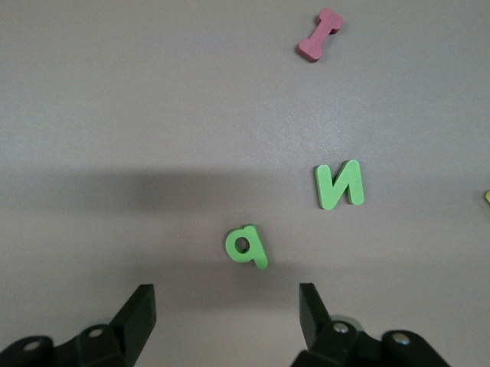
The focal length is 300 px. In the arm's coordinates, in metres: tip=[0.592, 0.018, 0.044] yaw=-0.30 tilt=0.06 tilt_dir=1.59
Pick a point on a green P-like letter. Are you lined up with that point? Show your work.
Green P-like letter: pixel (254, 252)
Spot straight below the gripper: (232, 263)
Gap right in the image ≈ 0.016 m
Gap up in the image ≈ 0.010 m
Image right, in the arm's axes = (cos(yaw), sin(yaw)) = (cos(-0.30), sin(-0.30)) = (0.955, -0.296)
Image up, in the arm's axes = (-sin(yaw), cos(yaw)) = (0.296, 0.955)
Move = gap right * image right + gap up * image up = 0.016 * (0.955, -0.296) + 0.010 * (0.296, 0.955) = (0.018, 0.005) m
New position = tip + move = (0.592, 0.018) + (0.018, 0.005) = (0.610, 0.023) m
Length of the move = sqrt(0.018^2 + 0.005^2) = 0.019 m
Lined up (within 0.02 m)? 0.019 < 0.02, so yes
